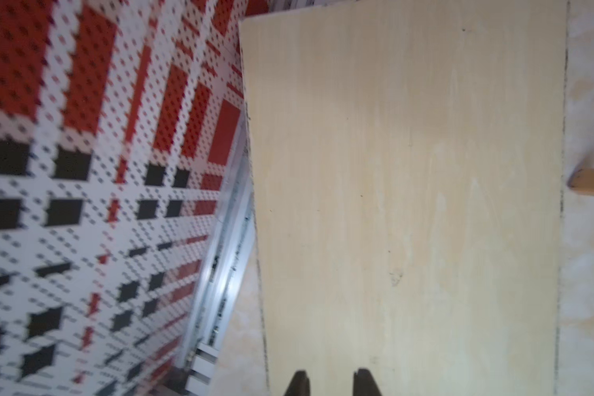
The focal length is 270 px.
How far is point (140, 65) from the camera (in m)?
0.193
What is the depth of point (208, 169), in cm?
31.1
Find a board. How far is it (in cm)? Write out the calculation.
Pixel: (405, 99)
Edge pixels: (258, 236), (559, 236)
Apparent span = 559 - 258 = 301 px
Physical span: about 29.6 cm
Distance from the camera = focal length * physical span / apparent span = 270 * 29.6 / 301 = 26.6 cm
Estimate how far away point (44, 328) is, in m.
0.194
